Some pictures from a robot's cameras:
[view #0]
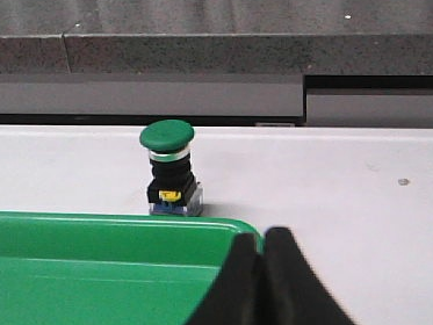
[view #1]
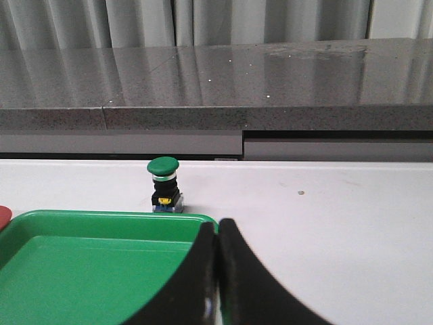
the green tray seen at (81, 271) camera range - 35.1 cm
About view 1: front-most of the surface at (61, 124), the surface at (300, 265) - the surface at (300, 265)
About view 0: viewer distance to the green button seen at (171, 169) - 40.3 cm
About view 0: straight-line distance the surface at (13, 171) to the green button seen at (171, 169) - 19.2 cm
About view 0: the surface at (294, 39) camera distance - 50.2 cm
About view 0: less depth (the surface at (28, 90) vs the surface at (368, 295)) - the surface at (368, 295)
